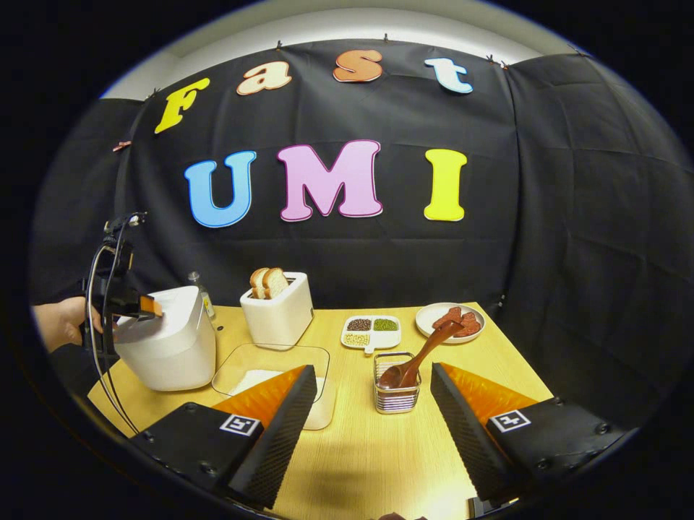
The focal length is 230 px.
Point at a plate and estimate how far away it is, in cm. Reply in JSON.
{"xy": [368, 340], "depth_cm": 56.4}
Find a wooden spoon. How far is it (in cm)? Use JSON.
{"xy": [397, 378], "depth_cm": 34.0}
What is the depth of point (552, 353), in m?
0.621
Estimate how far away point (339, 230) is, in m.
0.783
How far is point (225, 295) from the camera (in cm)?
81.6
